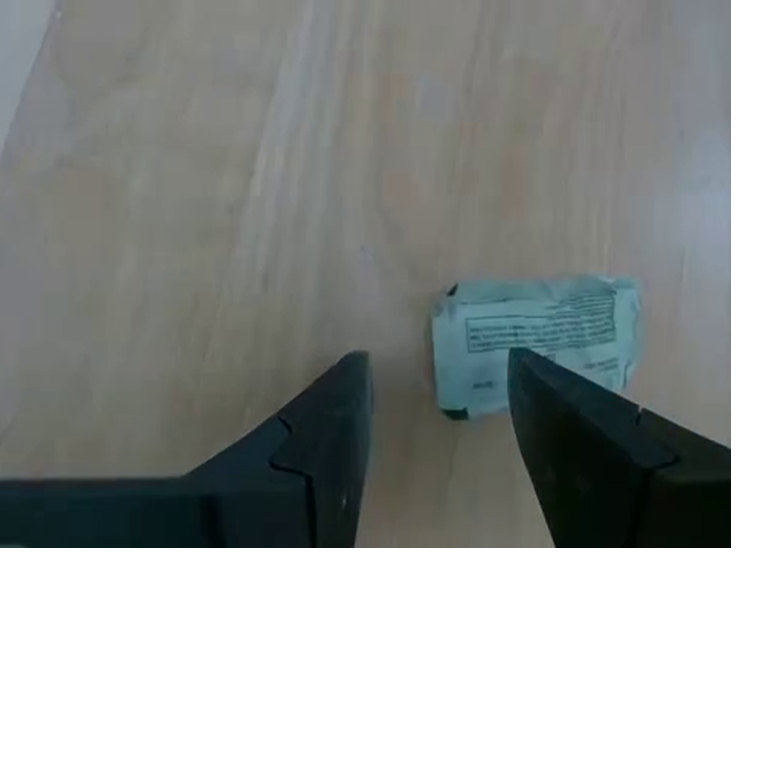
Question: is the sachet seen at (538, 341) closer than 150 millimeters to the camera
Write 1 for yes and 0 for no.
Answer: 1

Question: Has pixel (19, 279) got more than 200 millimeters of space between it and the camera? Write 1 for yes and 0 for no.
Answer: 0

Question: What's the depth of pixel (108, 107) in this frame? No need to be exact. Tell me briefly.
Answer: Maybe 103 millimeters.

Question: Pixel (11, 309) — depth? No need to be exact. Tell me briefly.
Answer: Roughly 94 millimeters from the viewpoint.

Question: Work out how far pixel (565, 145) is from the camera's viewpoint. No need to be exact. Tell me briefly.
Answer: The depth is 125 millimeters.

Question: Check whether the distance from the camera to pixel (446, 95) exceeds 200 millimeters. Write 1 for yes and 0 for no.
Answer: 0

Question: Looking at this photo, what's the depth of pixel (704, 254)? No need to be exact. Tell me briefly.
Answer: Roughly 130 millimeters from the viewpoint.

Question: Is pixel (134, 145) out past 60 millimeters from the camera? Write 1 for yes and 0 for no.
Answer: 1

